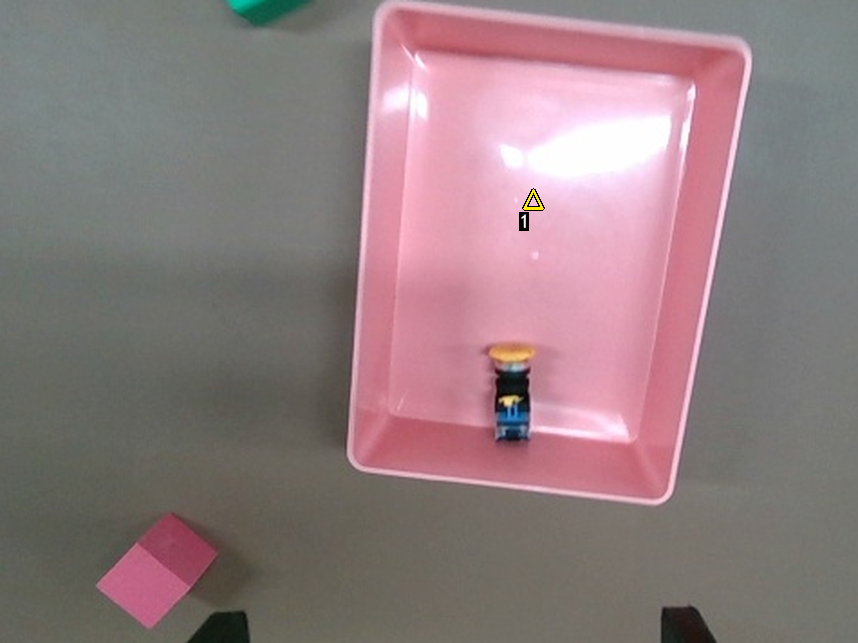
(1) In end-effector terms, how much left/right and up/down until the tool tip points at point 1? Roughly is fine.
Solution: 0.04 m right and 0.14 m up.
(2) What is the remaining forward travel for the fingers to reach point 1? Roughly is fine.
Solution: Approx. 0.41 m.
